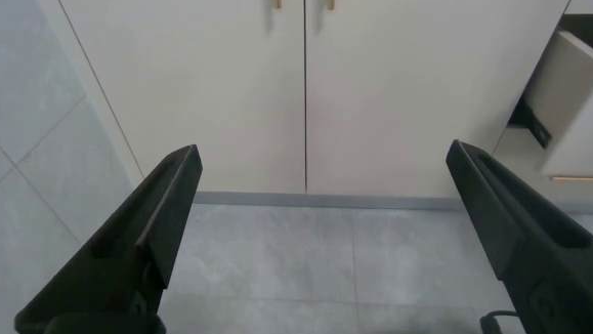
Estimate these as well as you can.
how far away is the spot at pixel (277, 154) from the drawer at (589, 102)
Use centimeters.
54.9 cm
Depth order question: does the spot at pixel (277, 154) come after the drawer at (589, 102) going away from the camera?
Yep
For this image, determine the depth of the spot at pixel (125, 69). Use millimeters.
611 mm
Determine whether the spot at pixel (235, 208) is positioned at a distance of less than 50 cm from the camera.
Nope
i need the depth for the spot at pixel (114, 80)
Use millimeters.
627 mm
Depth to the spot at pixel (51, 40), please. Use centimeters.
56.0 cm
